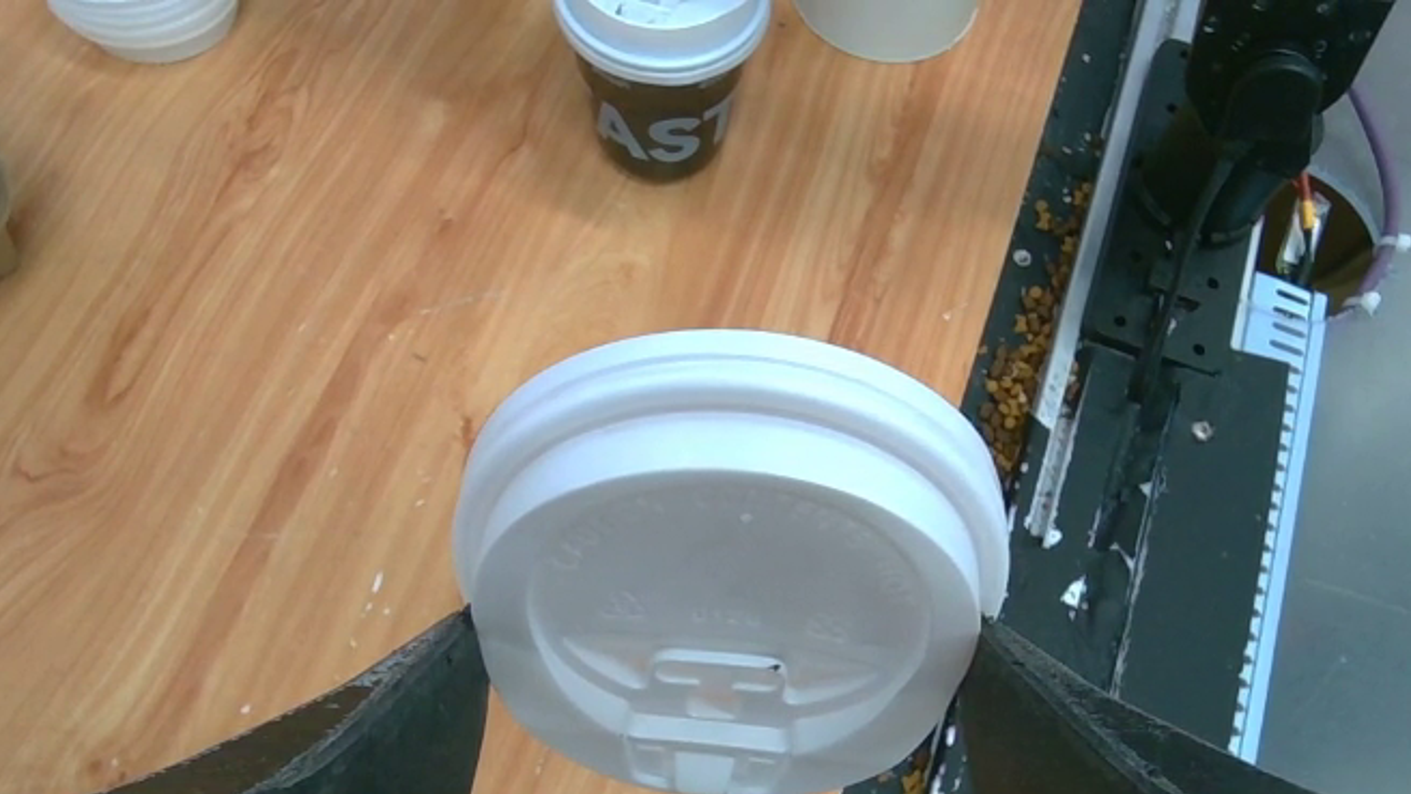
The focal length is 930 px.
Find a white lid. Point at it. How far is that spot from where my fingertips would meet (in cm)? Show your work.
Where the fingertips would meet: at (726, 634), depth ~ 14.9 cm
White lid: at (734, 536), depth ~ 12.4 cm
Ahead = object depth - fingertip depth = 12.4 - 14.9 = -2.5 cm
Right of the fingertips ~ 0.1 cm
Down from the fingertips ~ -1.6 cm
Distance = sqrt(ahead**2 + right**2 + down**2) = sqrt((-2.5)**2 + 0.1**2 + (-1.6)**2) = 3.0 cm
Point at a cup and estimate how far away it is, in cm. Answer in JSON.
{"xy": [663, 52], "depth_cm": 36.6}
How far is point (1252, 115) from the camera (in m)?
0.375
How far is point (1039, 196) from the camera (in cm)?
49.1
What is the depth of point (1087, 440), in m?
0.439
